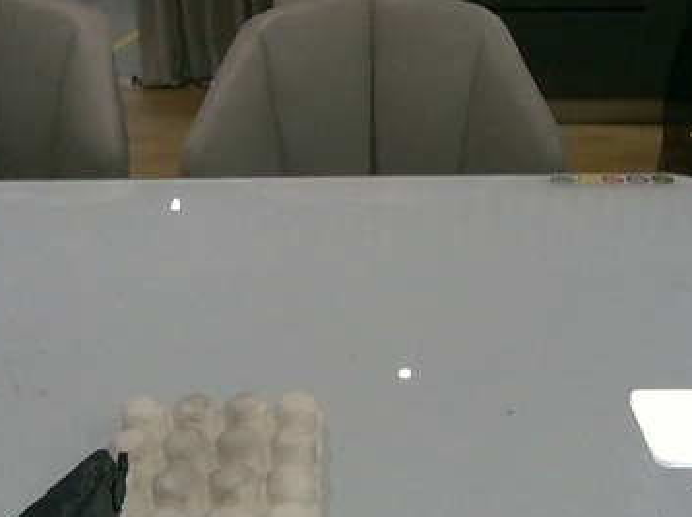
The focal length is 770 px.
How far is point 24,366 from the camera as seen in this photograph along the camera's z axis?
1.853 ft

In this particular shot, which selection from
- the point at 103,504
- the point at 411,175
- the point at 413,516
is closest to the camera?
the point at 103,504

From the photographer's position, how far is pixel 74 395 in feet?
1.743

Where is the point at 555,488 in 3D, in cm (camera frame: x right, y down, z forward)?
(12.6, 13.9, 45.9)

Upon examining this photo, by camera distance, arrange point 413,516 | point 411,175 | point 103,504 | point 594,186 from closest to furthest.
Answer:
point 103,504 < point 413,516 < point 594,186 < point 411,175

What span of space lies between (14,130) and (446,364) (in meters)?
0.704

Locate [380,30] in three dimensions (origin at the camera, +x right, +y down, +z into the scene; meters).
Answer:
(0.044, -0.287, 0.982)

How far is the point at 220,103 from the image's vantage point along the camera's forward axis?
0.944 metres

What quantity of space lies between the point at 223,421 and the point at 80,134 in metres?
0.566

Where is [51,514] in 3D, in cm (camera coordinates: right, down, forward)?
(-3.2, 2.8, 8.4)

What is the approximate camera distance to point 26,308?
644 millimetres

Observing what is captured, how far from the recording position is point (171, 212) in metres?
0.830

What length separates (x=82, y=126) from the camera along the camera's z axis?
95.0 centimetres

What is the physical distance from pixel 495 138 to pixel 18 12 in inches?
24.77

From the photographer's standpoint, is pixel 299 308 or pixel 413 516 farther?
pixel 299 308

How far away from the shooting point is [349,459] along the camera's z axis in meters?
0.478

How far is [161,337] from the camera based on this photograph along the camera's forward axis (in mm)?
603

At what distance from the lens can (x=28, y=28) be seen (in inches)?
38.99

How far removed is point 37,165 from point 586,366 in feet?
2.429

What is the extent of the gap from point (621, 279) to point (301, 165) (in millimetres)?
452

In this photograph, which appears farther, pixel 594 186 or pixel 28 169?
pixel 28 169

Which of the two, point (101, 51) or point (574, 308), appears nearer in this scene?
point (574, 308)

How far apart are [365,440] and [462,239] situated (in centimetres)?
31.9
